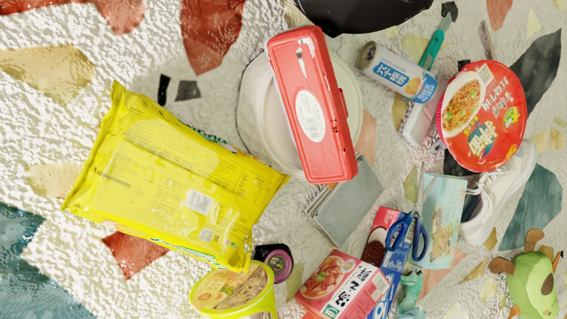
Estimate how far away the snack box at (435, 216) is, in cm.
92.1
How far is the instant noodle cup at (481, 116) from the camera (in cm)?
88.1
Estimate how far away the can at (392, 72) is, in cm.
79.4
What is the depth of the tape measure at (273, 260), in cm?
72.5
